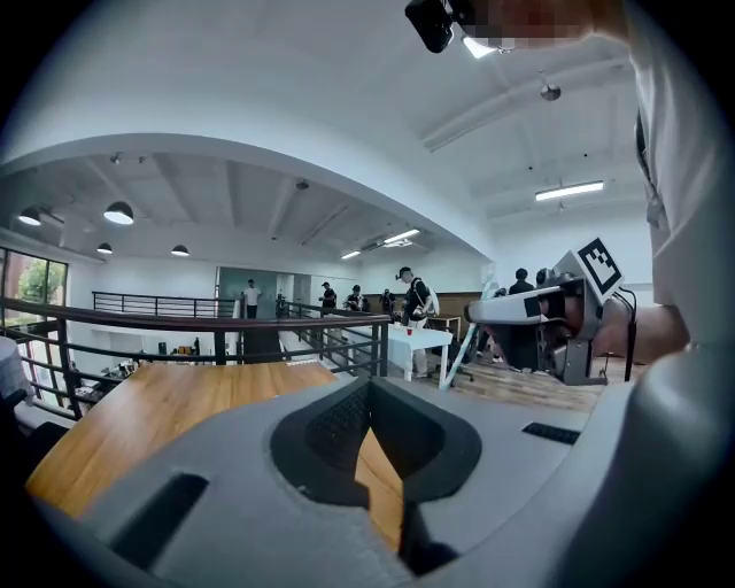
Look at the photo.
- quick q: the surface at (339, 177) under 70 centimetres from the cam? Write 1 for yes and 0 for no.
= 0
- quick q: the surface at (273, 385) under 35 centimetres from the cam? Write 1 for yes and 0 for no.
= 0
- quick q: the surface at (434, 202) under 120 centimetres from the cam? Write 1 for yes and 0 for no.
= 0
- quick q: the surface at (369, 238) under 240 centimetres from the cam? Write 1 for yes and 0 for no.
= 0
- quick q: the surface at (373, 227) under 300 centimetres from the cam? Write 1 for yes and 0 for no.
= 0
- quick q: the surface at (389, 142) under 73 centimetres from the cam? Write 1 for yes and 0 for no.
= 0
